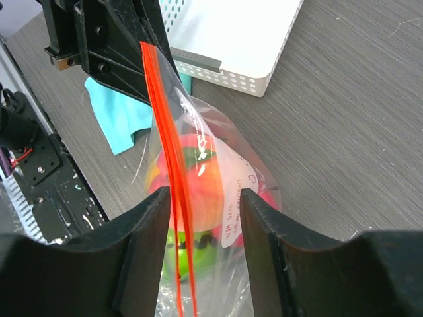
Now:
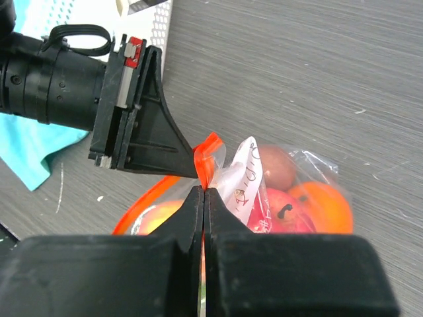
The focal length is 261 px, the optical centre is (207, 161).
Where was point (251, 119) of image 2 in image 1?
[343, 166]
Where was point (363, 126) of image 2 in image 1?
out of view
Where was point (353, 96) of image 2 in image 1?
out of view
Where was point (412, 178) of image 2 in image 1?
out of view
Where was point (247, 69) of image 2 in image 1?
[357, 111]
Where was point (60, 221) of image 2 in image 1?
[133, 192]
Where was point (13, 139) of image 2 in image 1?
[108, 98]
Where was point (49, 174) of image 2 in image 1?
[132, 145]
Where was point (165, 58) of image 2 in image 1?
[275, 67]
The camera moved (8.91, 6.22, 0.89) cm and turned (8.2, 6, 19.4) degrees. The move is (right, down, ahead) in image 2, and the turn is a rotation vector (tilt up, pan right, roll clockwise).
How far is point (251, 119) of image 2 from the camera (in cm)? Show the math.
Same point in image 1: (343, 166)
Lens distortion: small
Corrected for the turn = (343, 166) rotated by (-8.2, -6, -19.4) degrees = (311, 163)
Shift in x = 311 - 251 = 60 px
Pixels from centre = 311 - 207 = 104 px
Depth = (focal length × move right - pixels from centre × move ahead) / shift = (261 × 8.91 - 104 × 0.89) / 60 = (2325.51 - 92.56) / 60 = 2232.95 / 60 = 37.2 cm
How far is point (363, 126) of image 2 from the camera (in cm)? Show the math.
Same point in image 1: out of view, so can't triangulate
Estimated depth ≈ 33.5 cm
